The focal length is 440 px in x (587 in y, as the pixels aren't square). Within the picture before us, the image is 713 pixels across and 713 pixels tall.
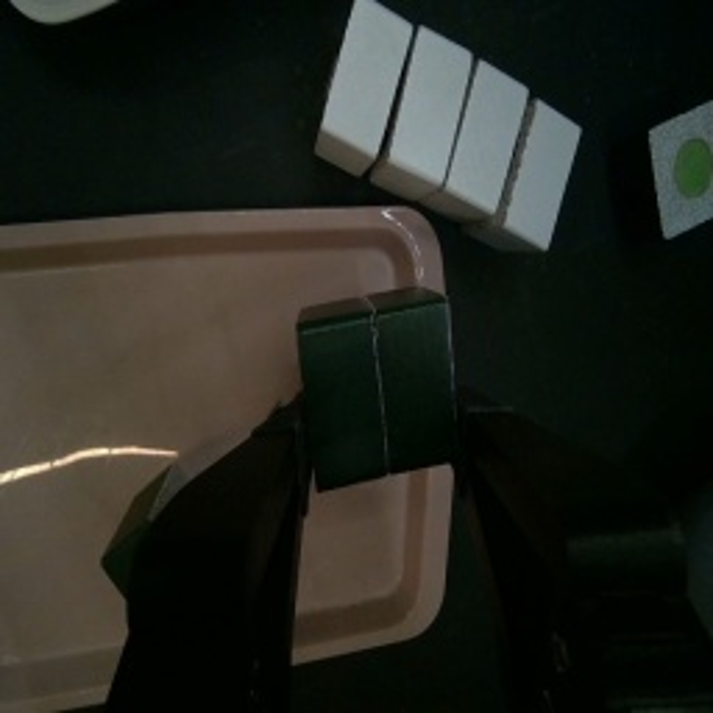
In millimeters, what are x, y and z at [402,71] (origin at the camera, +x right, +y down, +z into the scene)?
(16, -77, 158)

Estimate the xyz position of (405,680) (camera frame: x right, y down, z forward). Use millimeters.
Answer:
(23, 124, 219)

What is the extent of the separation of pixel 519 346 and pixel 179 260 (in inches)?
6.11

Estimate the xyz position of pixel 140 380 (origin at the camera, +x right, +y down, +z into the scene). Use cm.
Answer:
(-8.9, 0.8, 17.7)

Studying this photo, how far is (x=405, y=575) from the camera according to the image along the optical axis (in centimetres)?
21.0

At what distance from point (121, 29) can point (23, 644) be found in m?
0.190

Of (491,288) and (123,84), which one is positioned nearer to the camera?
(123,84)

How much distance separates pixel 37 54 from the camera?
16.0 cm

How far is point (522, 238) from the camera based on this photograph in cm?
16.9

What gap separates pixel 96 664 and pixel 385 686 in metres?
0.132

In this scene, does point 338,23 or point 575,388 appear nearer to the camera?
point 338,23

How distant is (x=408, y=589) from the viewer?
20.9 centimetres

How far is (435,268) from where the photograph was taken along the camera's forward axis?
0.617ft

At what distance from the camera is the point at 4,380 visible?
0.168 meters

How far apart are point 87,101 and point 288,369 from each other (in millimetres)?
108

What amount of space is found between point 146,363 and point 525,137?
16.3 centimetres

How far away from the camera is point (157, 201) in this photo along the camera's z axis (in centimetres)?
17.2

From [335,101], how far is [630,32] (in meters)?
0.155

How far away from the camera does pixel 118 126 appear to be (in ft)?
0.548

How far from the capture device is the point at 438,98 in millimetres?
156
